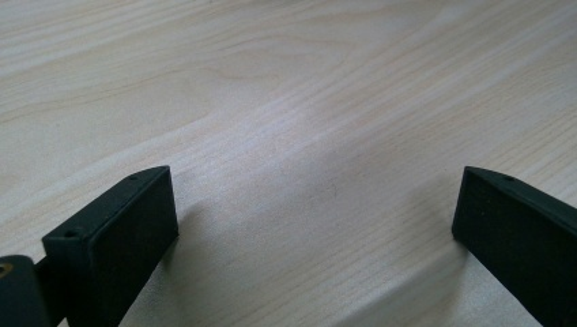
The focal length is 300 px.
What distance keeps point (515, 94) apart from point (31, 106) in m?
0.268

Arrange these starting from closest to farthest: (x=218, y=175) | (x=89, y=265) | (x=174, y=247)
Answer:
1. (x=89, y=265)
2. (x=174, y=247)
3. (x=218, y=175)

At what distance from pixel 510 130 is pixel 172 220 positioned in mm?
170

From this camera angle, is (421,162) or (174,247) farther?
(421,162)

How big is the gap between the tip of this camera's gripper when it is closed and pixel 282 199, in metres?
0.026

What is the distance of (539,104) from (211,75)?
7.28 inches

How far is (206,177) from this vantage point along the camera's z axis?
0.139 meters

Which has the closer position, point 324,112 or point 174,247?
point 174,247

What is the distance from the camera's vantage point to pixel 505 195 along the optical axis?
77mm

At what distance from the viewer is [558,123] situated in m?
0.157

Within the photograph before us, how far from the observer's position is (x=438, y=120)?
157mm

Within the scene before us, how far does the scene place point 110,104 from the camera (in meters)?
0.159

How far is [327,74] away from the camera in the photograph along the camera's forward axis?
17.1 cm

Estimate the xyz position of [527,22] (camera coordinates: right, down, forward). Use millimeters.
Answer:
(160, -95, 196)

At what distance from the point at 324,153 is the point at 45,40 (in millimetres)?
188

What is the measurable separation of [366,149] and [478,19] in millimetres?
135

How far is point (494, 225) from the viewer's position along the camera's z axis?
3.20 inches

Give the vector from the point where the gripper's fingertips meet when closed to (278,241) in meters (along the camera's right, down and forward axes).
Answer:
(-0.014, 0.026, 0.013)

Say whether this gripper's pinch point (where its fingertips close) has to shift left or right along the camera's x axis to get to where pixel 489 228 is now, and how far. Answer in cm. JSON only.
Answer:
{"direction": "right", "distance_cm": 4.7}

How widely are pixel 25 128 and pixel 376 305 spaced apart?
0.624 feet

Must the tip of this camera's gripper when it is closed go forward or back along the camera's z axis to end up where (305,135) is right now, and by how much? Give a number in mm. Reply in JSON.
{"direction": "forward", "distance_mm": 37}

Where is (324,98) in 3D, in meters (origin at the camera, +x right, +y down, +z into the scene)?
(0.020, -0.036, 0.162)

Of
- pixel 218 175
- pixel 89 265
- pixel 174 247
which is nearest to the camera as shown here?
pixel 89 265

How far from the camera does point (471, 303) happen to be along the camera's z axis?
11.5cm

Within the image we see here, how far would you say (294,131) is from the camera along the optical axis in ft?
0.498

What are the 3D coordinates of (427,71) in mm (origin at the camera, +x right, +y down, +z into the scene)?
(82, -54, 173)
